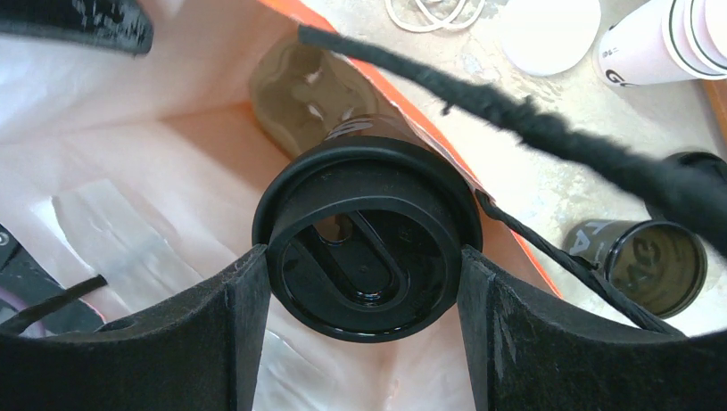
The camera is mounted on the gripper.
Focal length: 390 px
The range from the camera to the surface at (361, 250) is 0.144 meters.
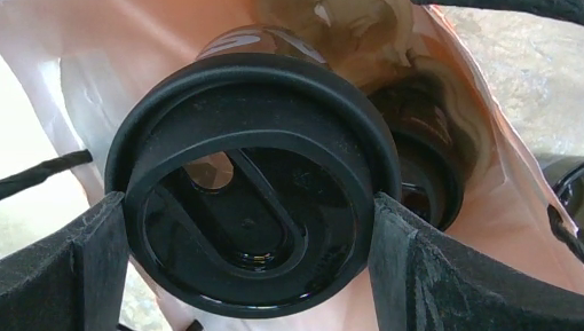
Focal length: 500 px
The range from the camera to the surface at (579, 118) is 0.422 meters.
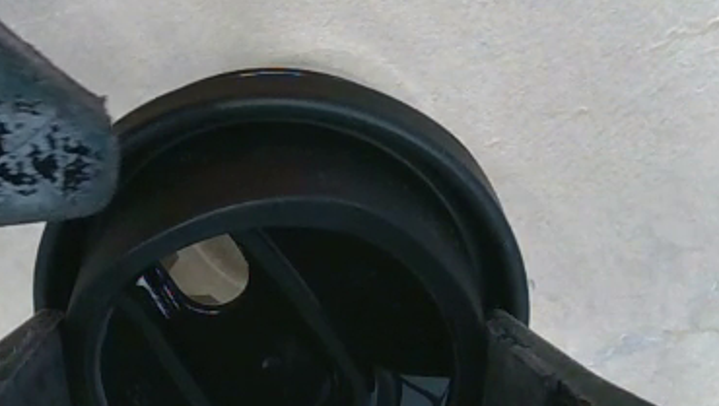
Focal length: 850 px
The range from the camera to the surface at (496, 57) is 0.230 meters.
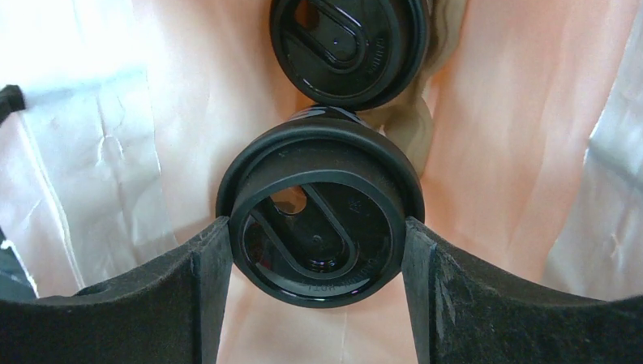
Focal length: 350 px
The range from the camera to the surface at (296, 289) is 0.151 meters.
